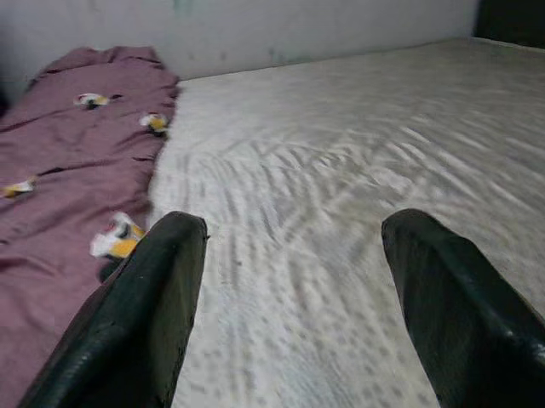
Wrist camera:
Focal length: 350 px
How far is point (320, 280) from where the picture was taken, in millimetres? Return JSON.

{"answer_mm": 395}

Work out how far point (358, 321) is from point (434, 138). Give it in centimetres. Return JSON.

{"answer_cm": 46.2}

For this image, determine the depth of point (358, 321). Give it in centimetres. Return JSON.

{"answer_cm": 34.5}

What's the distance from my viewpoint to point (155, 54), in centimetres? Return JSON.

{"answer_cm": 118.6}

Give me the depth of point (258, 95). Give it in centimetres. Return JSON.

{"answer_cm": 100.2}

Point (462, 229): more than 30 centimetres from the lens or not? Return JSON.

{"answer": true}

